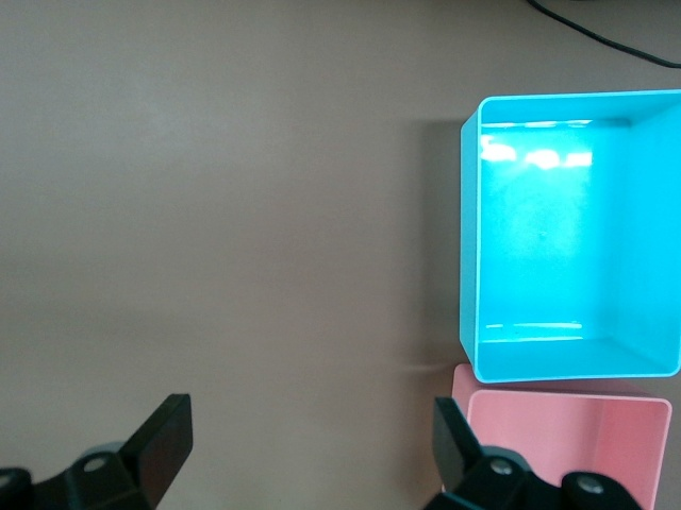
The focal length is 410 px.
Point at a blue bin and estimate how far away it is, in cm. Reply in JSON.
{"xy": [570, 175], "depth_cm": 53.3}
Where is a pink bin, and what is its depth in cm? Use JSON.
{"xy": [601, 425], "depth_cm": 57.9}
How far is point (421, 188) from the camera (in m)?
0.54
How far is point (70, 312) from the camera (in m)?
0.56
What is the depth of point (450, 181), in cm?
53.7
